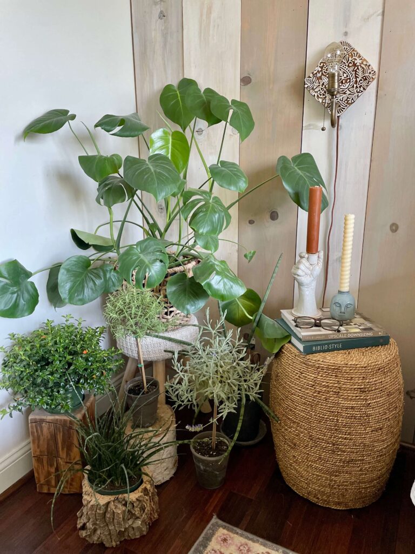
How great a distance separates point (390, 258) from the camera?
150 cm

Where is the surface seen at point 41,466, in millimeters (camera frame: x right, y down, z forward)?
(-565, 644, 1395)

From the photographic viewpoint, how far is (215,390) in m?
1.28

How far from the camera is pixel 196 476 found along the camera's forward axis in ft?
4.85

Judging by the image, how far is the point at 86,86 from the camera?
1.59m

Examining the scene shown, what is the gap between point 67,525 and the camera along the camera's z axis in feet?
4.23

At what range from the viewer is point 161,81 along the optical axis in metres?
1.80

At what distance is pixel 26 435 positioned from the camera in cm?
150

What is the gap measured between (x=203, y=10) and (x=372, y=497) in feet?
6.23

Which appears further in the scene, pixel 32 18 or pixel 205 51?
pixel 205 51

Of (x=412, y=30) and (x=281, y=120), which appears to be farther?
(x=281, y=120)

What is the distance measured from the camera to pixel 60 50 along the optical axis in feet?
4.80

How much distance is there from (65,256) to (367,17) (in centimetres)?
136

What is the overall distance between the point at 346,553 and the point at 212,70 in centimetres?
177

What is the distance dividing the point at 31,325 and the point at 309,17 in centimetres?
148

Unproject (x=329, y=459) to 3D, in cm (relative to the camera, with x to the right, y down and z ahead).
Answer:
(38, 57, 127)

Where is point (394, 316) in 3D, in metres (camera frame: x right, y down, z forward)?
(0.70, 0.15, 1.53)

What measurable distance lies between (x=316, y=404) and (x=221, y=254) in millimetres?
826

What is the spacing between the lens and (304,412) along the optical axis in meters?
1.28

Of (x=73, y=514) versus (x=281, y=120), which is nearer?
(x=73, y=514)

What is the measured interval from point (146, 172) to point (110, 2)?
953 mm
